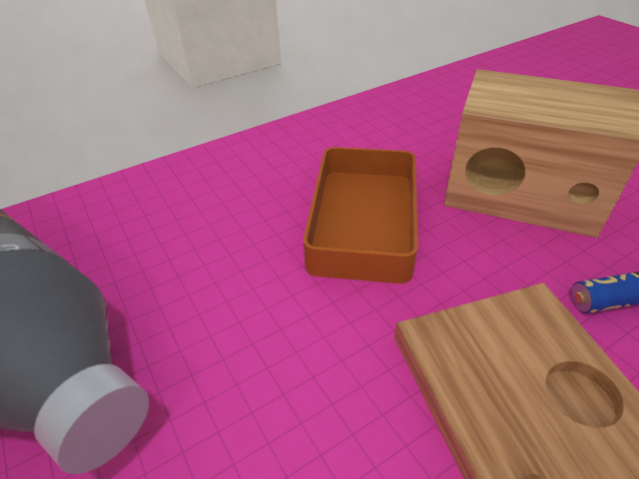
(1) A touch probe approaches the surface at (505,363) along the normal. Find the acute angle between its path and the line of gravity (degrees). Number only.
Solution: 0
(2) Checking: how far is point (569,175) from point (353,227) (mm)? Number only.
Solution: 109
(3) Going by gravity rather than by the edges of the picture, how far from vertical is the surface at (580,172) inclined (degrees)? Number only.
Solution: 0
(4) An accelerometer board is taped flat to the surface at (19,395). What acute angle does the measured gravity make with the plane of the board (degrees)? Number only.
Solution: 40
